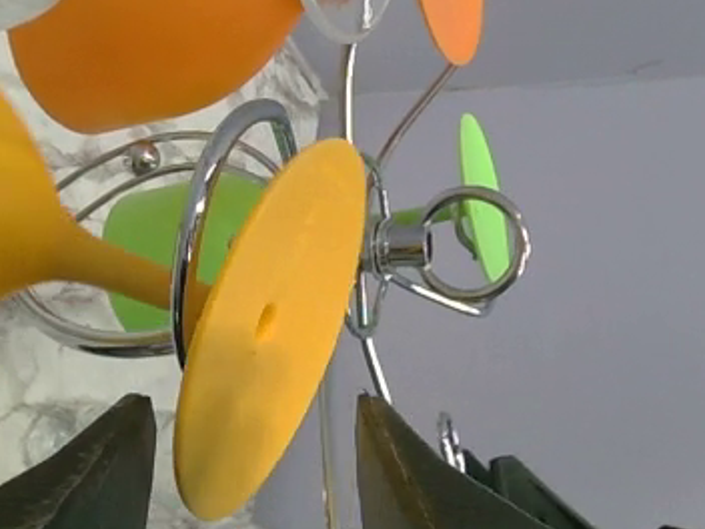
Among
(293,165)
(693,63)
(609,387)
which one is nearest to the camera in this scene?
(293,165)

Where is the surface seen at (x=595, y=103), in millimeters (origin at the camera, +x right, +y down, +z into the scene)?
(296, -196, 998)

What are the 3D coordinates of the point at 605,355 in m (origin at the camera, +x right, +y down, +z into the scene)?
(0.278, 0.102, 0.884)

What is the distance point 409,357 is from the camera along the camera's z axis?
37.60 inches

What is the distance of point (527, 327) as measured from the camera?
3.030 feet

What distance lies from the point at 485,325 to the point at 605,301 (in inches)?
5.35

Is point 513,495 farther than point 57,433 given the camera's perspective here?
No

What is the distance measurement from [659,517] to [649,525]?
1.3 cm

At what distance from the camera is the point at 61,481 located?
0.096 meters

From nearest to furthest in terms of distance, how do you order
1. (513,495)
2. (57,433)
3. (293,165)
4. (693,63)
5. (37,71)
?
(293,165), (37,71), (513,495), (57,433), (693,63)

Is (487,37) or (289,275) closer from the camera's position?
(289,275)

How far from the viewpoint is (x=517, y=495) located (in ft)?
1.351

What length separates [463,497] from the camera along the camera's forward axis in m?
0.094

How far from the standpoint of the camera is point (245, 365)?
0.140 m

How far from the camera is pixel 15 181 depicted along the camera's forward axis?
0.133m

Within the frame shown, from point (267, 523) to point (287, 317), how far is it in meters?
0.829

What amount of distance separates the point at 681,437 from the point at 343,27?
2.489 feet

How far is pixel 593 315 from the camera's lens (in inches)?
35.61

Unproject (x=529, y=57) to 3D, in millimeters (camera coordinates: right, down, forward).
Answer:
(211, -248, 978)

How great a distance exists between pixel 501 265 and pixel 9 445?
0.375 meters

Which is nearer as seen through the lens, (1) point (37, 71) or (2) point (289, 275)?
(2) point (289, 275)

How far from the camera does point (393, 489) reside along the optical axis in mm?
107

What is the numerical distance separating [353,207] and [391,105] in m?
0.953
